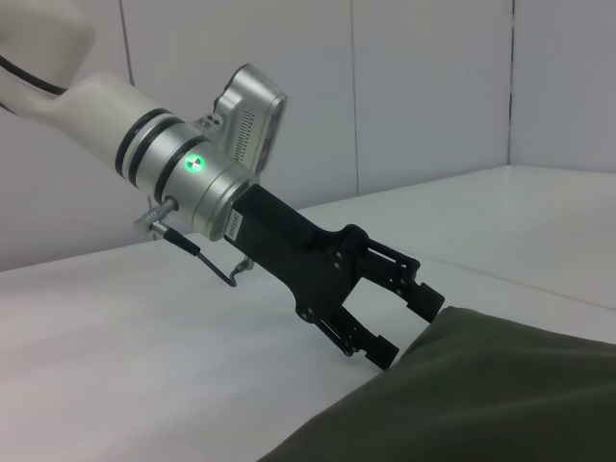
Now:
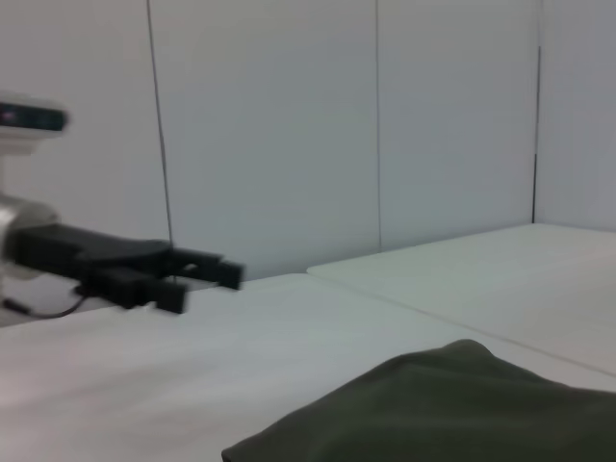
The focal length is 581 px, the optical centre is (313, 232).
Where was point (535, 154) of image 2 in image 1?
[510, 95]
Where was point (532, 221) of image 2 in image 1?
[508, 163]
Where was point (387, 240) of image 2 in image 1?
[364, 184]
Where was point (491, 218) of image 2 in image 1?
[467, 161]
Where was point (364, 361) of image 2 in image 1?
hidden
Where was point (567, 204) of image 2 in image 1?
[541, 145]
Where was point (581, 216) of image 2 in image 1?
[555, 156]
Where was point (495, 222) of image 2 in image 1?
[470, 165]
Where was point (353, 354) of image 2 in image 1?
hidden
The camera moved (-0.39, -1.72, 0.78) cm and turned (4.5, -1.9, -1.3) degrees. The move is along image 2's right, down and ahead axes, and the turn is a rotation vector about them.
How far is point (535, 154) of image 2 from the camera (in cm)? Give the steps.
Same point in image 1: (510, 95)
Lens distortion: small
Corrected for the turn = (510, 95) rotated by (-4.5, 1.9, 1.3) degrees = (531, 146)
Disparity in y = 146 - 154 = -8 px, too small to triangulate
Depth by eye ≈ 120.6 cm
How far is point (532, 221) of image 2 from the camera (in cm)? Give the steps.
Same point in image 1: (508, 163)
Lens distortion: small
Corrected for the turn = (508, 163) rotated by (-4.5, 1.9, 1.3) degrees = (529, 213)
Disparity in y = 213 - 221 = -8 px, too small to triangulate
Depth by eye ≈ 124.3 cm
